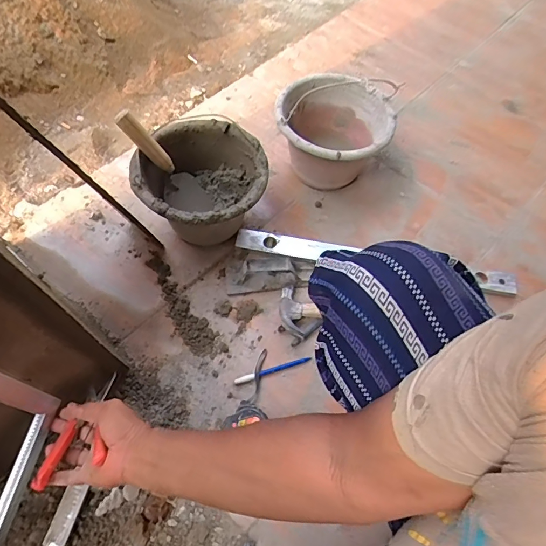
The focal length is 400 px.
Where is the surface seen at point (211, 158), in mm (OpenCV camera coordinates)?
(-132, -244, 874)

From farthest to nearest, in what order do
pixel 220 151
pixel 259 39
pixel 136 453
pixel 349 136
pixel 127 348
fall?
pixel 259 39, pixel 349 136, pixel 220 151, pixel 127 348, pixel 136 453

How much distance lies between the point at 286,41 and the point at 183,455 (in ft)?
4.380

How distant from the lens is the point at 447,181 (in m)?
0.967

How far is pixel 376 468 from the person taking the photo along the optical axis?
1.068 feet

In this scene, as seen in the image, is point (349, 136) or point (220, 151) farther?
point (349, 136)

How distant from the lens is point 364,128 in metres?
0.935

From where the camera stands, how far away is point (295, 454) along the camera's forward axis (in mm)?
387

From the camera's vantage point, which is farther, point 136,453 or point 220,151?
point 220,151

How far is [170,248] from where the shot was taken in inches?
33.87

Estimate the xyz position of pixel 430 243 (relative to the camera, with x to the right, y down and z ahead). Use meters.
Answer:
(0.350, -0.065, 0.900)

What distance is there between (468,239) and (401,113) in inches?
15.70

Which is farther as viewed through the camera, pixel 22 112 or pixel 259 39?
pixel 259 39

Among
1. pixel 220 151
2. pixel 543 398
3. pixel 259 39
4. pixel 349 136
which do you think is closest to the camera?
pixel 543 398

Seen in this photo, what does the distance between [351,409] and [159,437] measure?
0.235 metres

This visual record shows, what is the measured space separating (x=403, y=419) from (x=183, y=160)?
2.403 ft

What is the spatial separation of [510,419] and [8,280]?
427 millimetres

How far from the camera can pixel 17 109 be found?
1.011 m

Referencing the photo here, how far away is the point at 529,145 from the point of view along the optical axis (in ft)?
3.347

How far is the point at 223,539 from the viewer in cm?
59.9

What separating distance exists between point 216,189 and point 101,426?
21.61 inches

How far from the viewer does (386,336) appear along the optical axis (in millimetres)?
358

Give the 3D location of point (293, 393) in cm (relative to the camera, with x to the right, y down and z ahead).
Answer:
(3.7, 22.0, 72.2)
